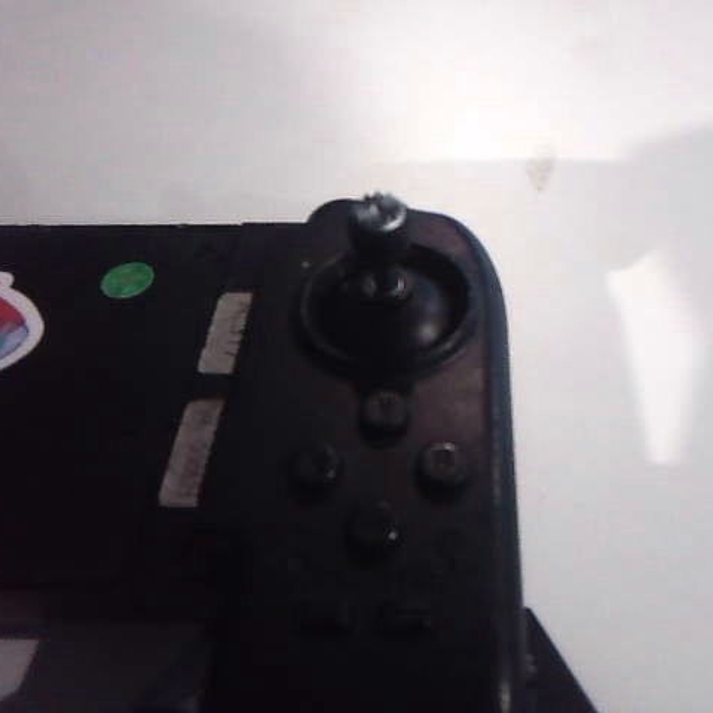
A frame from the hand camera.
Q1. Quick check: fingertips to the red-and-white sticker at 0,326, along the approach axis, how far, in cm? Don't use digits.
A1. four centimetres

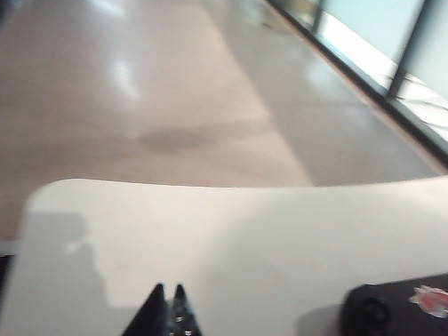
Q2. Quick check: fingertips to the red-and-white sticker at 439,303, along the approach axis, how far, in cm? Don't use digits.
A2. twenty-one centimetres

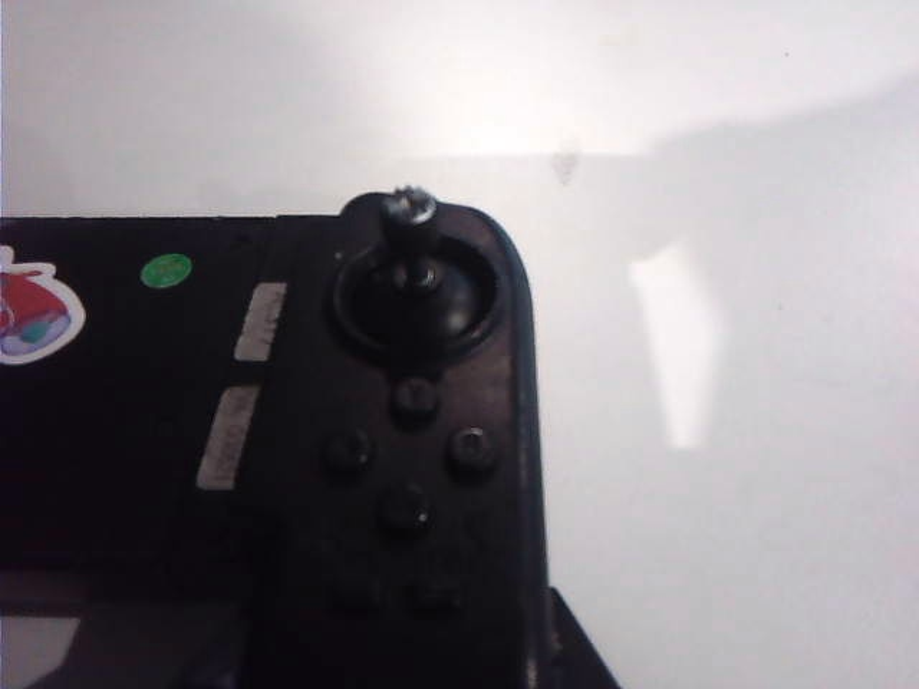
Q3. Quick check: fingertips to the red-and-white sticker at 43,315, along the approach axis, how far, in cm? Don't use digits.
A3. four centimetres

